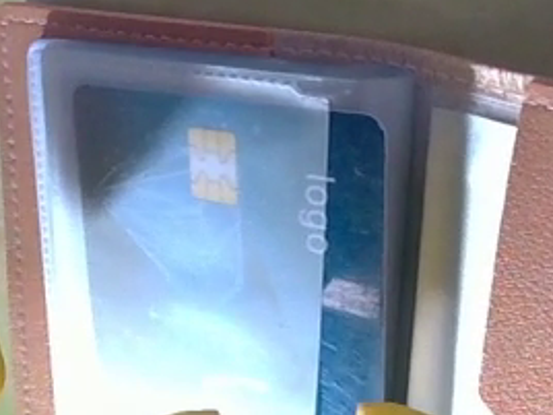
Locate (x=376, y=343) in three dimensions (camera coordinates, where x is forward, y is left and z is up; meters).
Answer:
(0.116, -0.014, -0.019)

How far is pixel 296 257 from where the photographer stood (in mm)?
117

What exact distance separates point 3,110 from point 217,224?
62 millimetres

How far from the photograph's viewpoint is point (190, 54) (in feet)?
0.386

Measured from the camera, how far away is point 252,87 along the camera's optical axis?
0.366 feet

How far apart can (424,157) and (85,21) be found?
0.219 ft

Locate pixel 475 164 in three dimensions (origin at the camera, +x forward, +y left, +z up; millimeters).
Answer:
(106, -26, 6)

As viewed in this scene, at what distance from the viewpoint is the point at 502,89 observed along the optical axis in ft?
0.338

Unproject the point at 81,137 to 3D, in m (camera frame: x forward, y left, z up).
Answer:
(0.133, 0.032, 0.012)

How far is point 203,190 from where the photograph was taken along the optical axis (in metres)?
0.122

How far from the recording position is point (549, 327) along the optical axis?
108 mm

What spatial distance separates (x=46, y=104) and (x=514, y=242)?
0.080 metres

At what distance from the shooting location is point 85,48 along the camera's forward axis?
12.9cm

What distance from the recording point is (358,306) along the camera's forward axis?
11.5cm

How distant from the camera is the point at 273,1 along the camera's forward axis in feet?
0.396

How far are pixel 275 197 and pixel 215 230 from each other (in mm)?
13

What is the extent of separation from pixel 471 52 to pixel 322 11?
0.023 m
